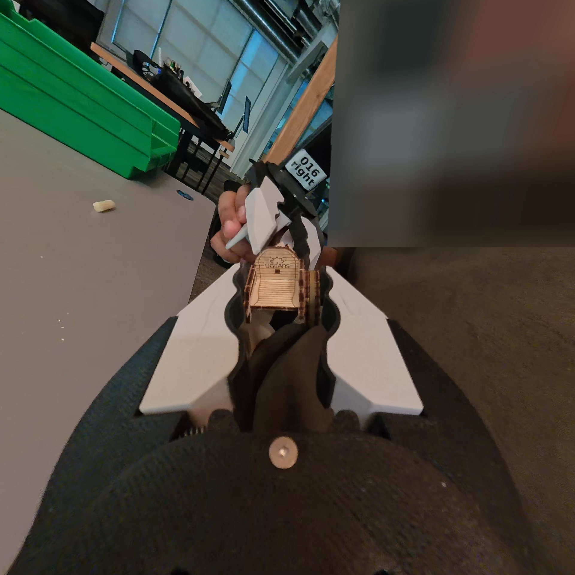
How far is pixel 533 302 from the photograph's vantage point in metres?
0.145

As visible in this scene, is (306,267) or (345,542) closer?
(345,542)

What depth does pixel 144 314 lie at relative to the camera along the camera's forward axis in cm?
20.1

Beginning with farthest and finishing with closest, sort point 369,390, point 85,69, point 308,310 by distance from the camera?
point 85,69 > point 308,310 > point 369,390

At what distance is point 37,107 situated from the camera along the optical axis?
32.0 cm

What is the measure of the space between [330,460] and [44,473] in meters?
0.133

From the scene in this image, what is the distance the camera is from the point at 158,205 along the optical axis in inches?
14.94

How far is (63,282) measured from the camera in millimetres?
179

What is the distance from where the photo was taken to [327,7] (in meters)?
2.945

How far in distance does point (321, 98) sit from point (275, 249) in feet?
9.542

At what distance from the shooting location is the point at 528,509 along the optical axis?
11.3 cm

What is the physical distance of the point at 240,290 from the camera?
108 mm

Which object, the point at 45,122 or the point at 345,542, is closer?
the point at 345,542

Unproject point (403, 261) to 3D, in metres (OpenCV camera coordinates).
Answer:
(0.112, -0.025, 0.233)

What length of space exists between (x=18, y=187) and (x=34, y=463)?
0.826 feet

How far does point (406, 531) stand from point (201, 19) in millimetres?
7359

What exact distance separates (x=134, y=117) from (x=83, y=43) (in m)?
3.149

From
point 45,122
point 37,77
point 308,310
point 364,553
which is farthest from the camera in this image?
point 45,122

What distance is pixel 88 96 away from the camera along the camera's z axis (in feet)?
1.042

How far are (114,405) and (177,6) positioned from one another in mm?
7379

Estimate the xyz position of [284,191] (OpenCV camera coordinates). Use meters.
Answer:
(-0.003, -0.094, 0.239)

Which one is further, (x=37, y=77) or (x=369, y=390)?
(x=37, y=77)

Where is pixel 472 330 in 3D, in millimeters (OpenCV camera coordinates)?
(122, 28, 160)
